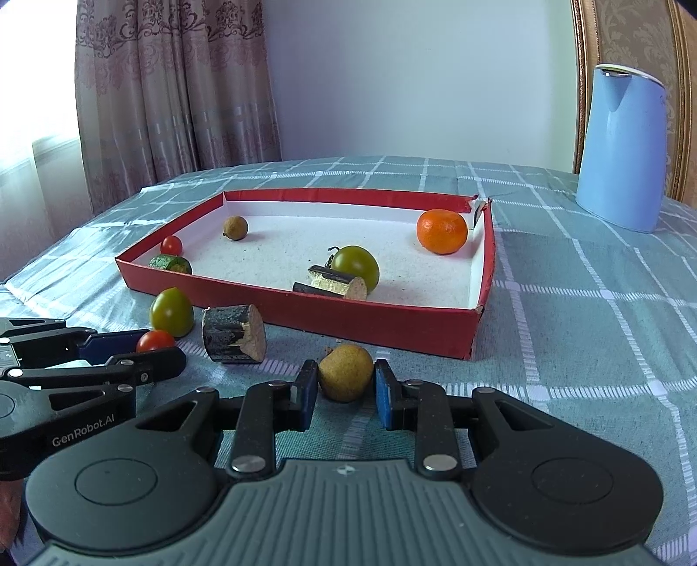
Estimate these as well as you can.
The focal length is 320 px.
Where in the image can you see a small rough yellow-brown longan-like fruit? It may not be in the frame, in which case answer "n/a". (345, 378)
